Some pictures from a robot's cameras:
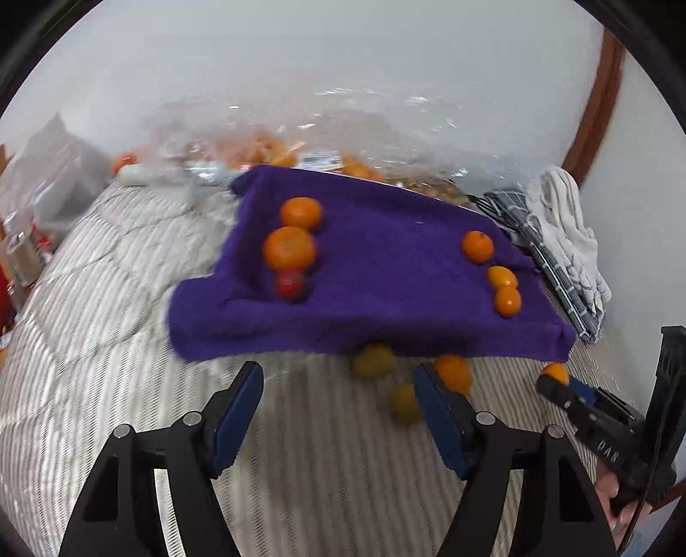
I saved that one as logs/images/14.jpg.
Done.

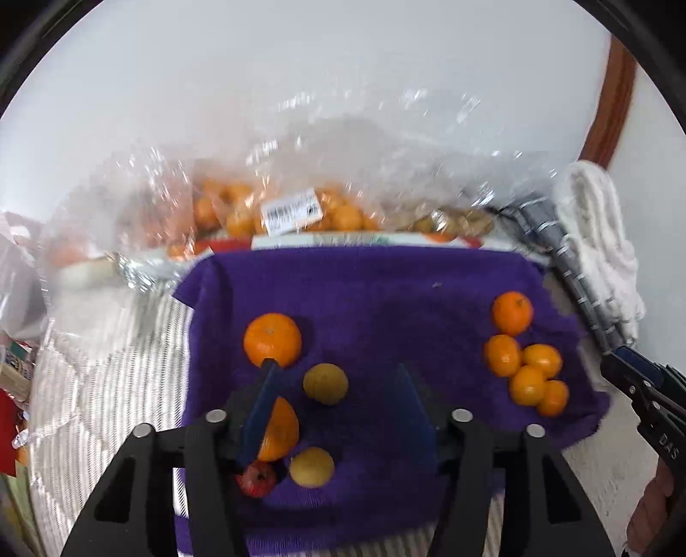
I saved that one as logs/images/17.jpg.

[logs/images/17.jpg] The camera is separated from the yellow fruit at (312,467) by 12.6 cm.
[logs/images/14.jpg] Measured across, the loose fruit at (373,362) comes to 2.9 cm.
